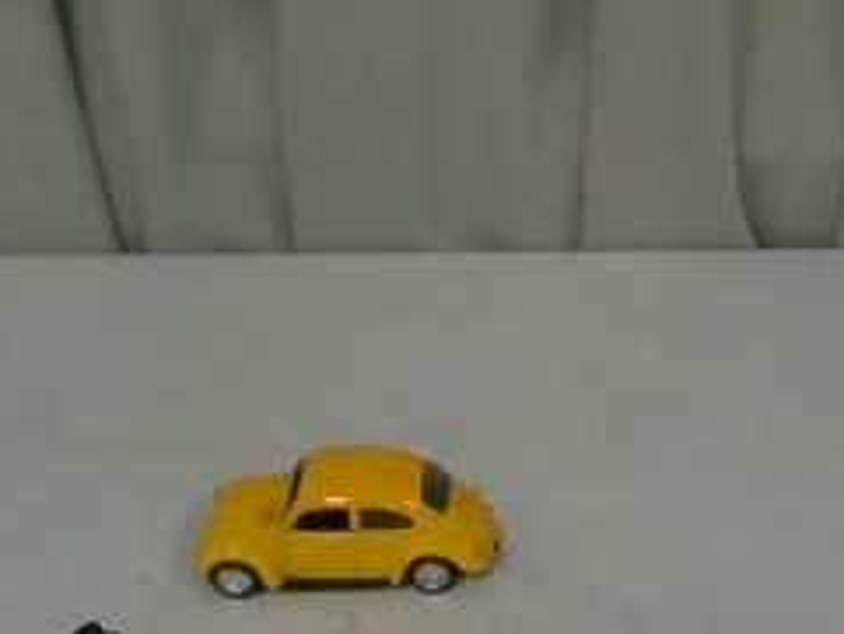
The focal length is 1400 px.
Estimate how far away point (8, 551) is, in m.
0.512
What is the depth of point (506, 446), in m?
0.568
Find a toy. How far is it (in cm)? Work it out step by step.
Pixel: (362, 513)
Edges: (207, 523), (491, 518)
Size in the image = √((491 − 207)² + (523 − 518)²) = 284 px
Actual size ≈ 9.4 cm
Distance = focal length × actual size / size in the image = 1400 × 9.4 / 284 = 46.3 cm
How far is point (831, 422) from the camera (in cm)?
58.4
